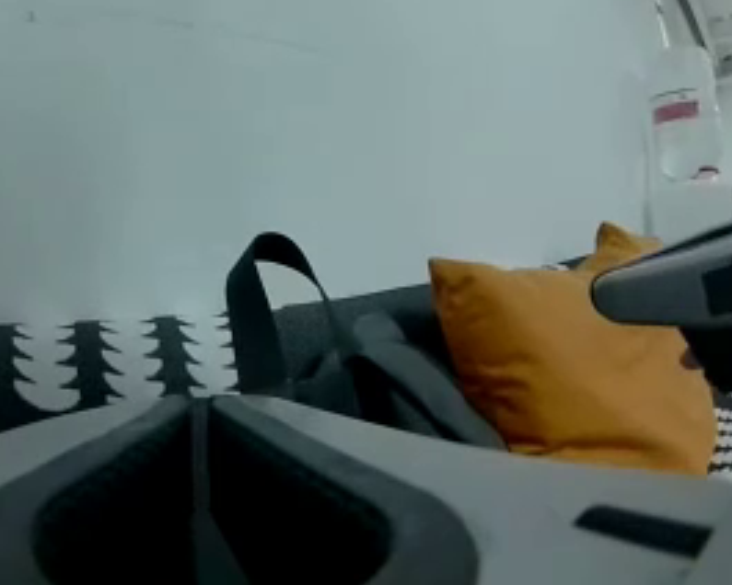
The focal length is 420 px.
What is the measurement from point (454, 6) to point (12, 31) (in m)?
0.63

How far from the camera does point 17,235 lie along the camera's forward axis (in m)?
0.23

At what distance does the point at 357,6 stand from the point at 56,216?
421 mm

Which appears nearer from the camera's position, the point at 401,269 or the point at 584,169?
the point at 401,269

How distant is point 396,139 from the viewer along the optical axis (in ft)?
1.64

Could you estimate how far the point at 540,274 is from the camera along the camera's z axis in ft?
1.53

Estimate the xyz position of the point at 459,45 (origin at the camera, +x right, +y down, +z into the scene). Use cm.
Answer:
(16.6, -36.4, 59.8)

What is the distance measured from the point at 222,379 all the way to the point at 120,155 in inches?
7.80

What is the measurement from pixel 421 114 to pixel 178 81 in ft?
1.10

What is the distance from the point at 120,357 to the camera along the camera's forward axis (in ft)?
0.89

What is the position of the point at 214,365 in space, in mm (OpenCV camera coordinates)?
(-115, 61, 319)

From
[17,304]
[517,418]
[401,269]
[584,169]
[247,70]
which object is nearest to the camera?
[17,304]

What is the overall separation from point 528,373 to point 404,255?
19.5cm

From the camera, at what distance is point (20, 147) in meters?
0.21

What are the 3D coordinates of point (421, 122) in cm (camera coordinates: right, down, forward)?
(8.0, -21.4, 53.3)

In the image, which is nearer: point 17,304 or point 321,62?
point 17,304

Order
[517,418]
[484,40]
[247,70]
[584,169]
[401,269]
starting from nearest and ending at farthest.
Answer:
[247,70] → [517,418] → [401,269] → [484,40] → [584,169]

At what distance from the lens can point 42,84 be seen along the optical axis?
0.22m

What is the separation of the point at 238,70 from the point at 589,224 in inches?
37.23

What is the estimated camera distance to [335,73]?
0.42 meters

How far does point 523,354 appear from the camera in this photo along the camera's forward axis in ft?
1.37

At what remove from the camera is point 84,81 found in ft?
0.79

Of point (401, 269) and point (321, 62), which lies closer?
point (321, 62)
